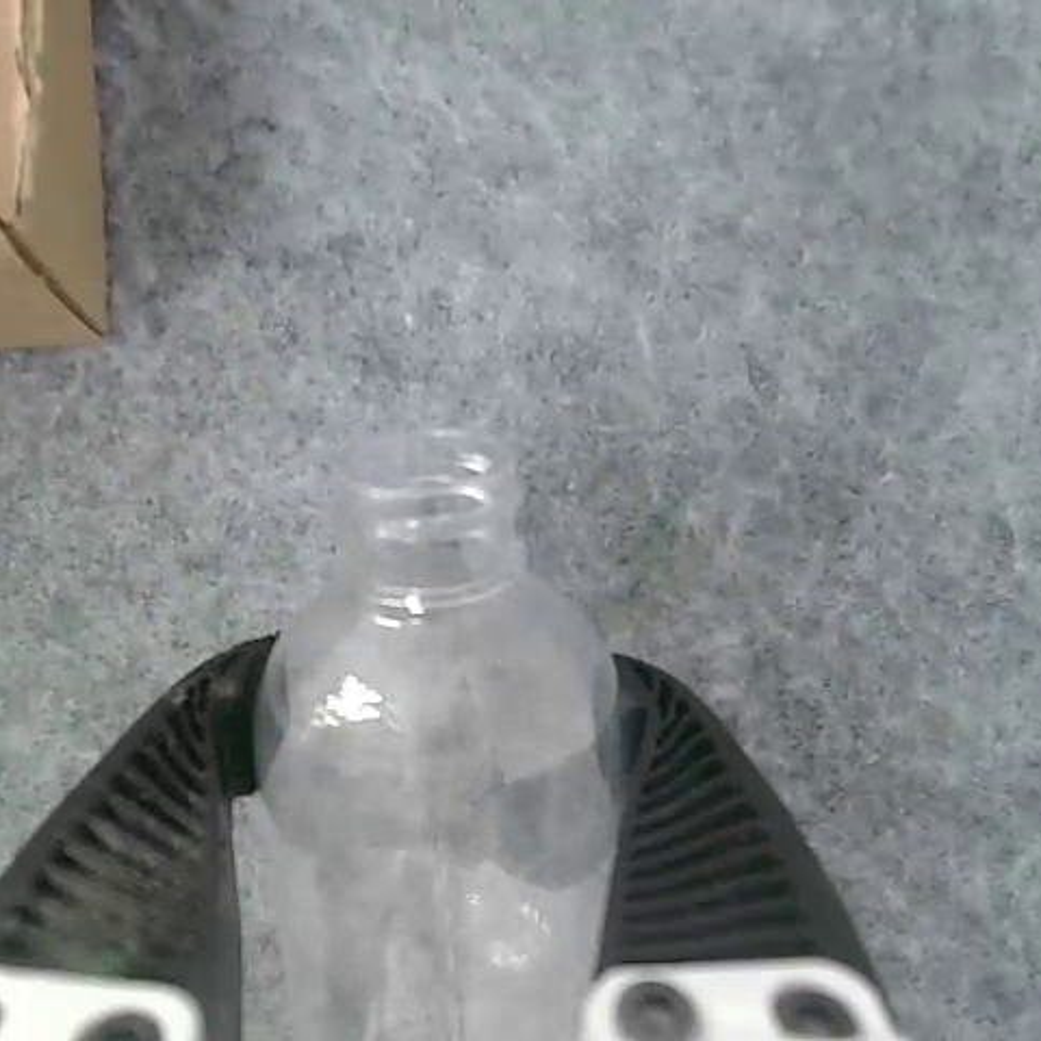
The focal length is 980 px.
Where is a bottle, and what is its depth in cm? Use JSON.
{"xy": [441, 770], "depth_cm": 12.5}
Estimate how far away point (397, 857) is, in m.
0.127
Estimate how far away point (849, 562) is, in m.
0.199
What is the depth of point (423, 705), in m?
0.127
